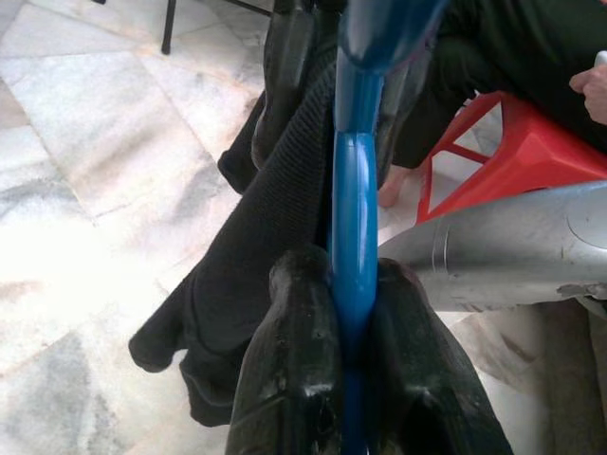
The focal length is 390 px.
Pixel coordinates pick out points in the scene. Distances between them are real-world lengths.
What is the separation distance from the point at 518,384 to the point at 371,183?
42.77 inches

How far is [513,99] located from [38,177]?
104.5 centimetres

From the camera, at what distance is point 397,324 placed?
0.07 meters

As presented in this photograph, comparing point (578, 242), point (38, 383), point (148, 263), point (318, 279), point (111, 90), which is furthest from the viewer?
point (111, 90)

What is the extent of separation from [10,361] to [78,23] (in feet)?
3.04

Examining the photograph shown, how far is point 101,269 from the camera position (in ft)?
2.69

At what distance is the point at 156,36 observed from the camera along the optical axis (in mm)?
1139

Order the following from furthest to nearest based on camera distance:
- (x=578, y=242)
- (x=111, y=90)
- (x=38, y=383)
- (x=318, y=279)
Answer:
(x=111, y=90), (x=38, y=383), (x=578, y=242), (x=318, y=279)

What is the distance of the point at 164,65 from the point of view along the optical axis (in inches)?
43.26

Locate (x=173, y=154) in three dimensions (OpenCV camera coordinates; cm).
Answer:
(-34.1, -19.2, 98.5)

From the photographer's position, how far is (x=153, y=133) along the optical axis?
0.99 meters

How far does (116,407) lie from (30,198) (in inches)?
19.43

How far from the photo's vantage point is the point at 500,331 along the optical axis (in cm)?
99.7

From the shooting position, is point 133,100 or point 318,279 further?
point 133,100

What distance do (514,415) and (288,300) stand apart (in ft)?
3.49

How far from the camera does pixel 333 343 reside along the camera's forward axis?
0.06 m

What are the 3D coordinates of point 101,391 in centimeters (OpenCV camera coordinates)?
(-38.5, 30.9, 72.2)

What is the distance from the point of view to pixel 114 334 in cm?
77.0

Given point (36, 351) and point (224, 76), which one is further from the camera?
point (224, 76)

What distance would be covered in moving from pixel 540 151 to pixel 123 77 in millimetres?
1028

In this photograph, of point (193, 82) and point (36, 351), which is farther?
point (193, 82)

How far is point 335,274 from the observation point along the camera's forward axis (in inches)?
2.88

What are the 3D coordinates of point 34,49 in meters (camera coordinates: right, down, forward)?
(-0.723, -0.479, 1.017)
